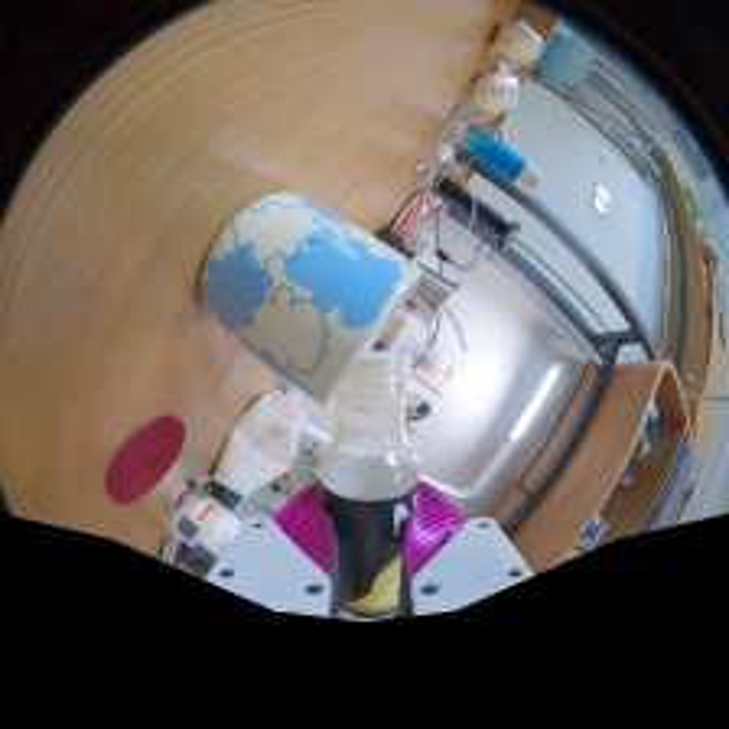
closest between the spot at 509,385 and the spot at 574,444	The spot at 574,444.
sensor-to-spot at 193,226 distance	3.4 inches.
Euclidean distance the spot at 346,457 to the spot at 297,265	3.0 inches.
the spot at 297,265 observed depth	3.9 inches.
